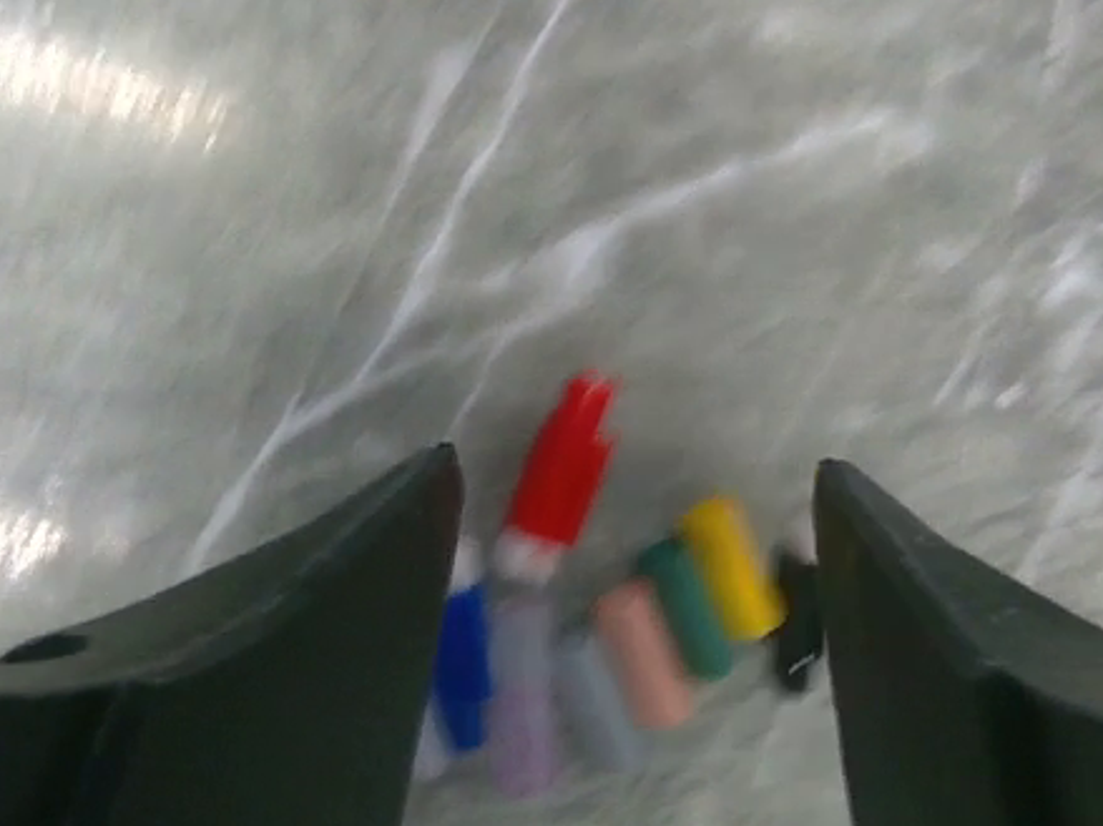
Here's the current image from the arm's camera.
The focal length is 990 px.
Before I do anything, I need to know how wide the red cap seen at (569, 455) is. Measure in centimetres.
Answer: It's about 1.5 cm across.
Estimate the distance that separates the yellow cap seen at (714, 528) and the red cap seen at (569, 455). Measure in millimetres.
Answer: The distance is about 39 mm.
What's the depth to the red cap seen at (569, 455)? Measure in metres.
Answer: Somewhere near 0.191 m.
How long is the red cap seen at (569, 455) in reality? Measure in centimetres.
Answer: It comes to about 3.4 cm.
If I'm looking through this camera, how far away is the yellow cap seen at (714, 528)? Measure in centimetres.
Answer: It's about 21.1 cm away.
